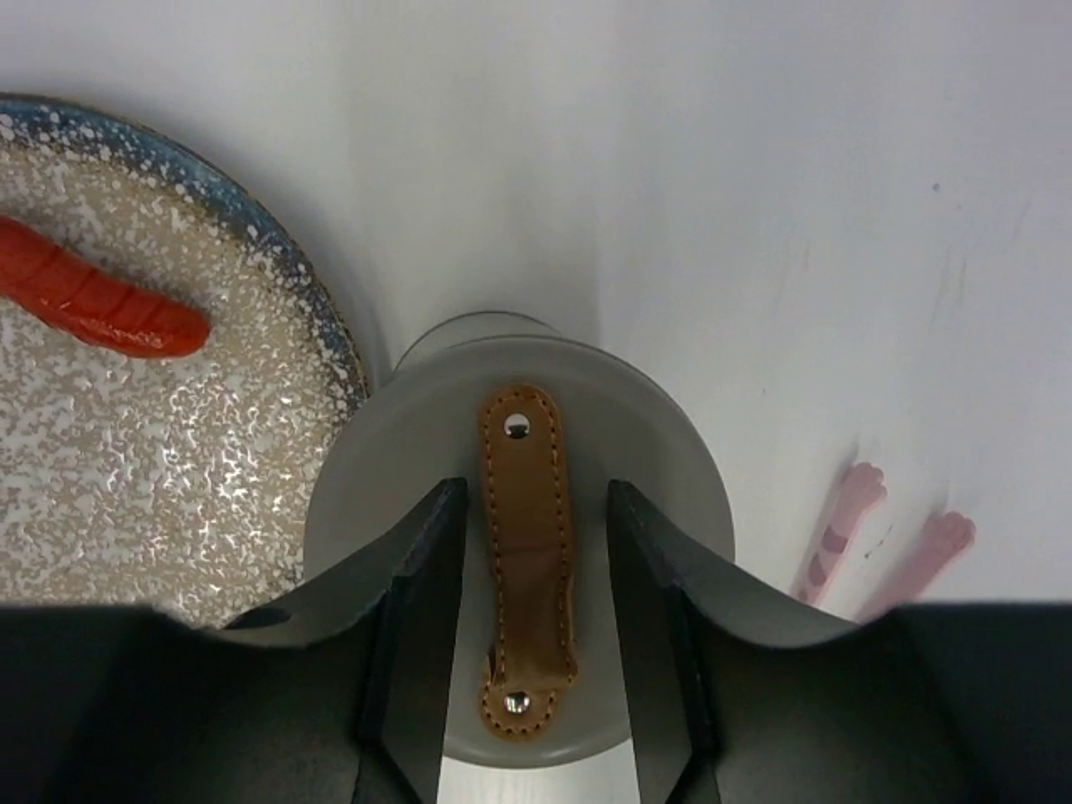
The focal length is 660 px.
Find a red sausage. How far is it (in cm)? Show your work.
Location: (121, 317)
Edge pixels: (74, 335), (105, 274)
Span in the image = √((105 - 74)² + (335 - 274)²) = 68 px
Actual span ≈ 2.7 cm
Depth = focal length × actual span / span in the image = 660 × 2.7 / 68 = 26.2 cm
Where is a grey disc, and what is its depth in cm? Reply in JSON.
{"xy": [411, 439], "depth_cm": 15.1}
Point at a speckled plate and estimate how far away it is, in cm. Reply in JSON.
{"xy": [158, 478], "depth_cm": 29.9}
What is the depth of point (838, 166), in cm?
31.6
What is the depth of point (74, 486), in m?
0.295
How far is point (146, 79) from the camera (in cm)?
27.0
